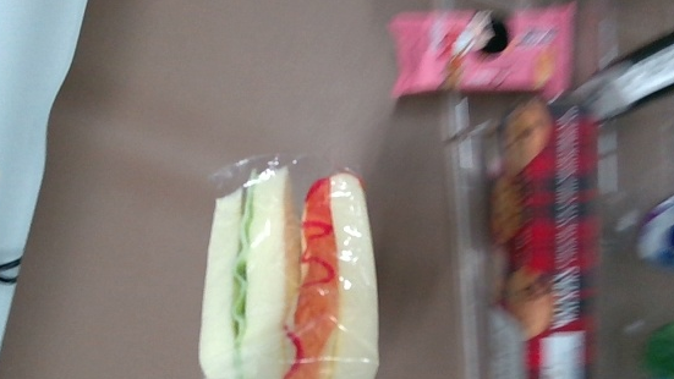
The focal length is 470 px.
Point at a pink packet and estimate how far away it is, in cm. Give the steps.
Position in the image: (443, 45)
Edges: (397, 57), (571, 50)
Span in the image = √((571 - 397)² + (57 - 50)²) = 174 px
True span ≈ 12.0 cm
Depth = focal length · true span / span in the image = 470 · 12.0 / 174 = 32.4 cm
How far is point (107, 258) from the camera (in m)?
0.45
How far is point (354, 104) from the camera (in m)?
0.40
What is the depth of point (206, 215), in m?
0.43
